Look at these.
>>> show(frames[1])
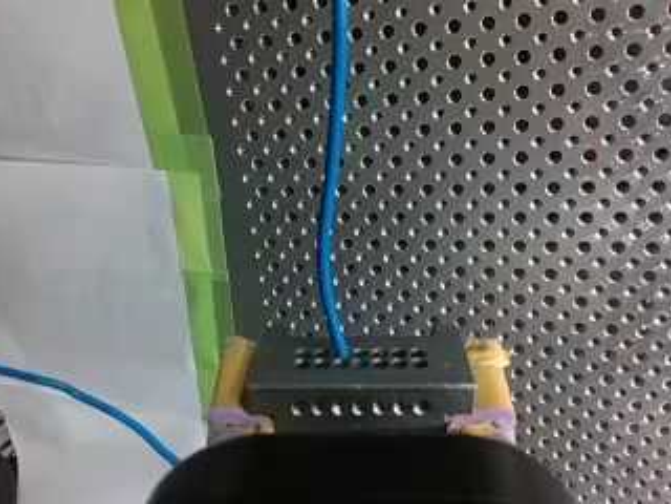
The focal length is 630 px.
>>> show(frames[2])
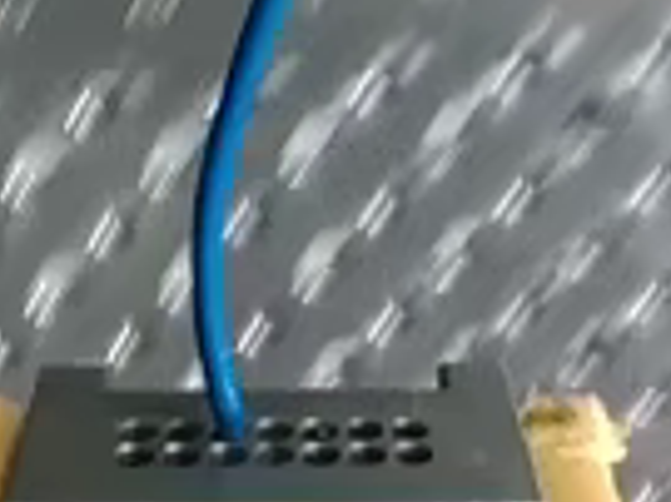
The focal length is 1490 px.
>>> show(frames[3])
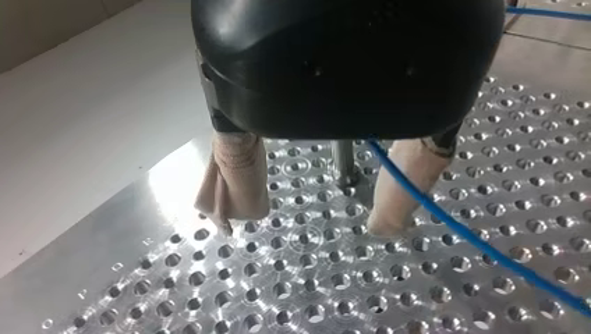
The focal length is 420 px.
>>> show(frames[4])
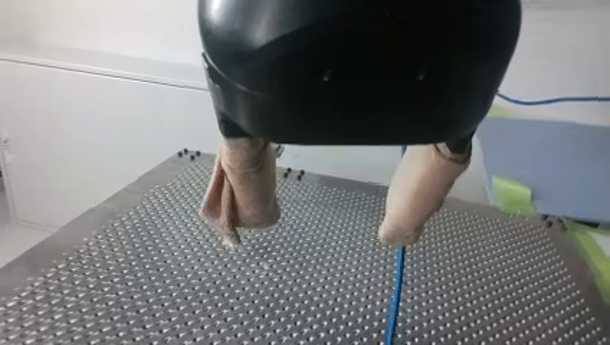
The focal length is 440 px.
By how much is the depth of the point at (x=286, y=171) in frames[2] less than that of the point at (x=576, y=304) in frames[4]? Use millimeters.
408
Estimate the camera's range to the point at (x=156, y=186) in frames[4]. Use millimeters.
812
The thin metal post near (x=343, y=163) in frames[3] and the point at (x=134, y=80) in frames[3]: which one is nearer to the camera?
thin metal post near (x=343, y=163) in frames[3]
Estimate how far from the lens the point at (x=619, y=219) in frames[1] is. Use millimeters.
394
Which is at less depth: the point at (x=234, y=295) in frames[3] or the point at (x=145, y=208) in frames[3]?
point at (x=234, y=295) in frames[3]
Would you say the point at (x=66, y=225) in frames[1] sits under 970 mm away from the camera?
Yep
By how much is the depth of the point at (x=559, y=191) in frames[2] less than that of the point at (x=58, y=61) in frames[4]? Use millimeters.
1284
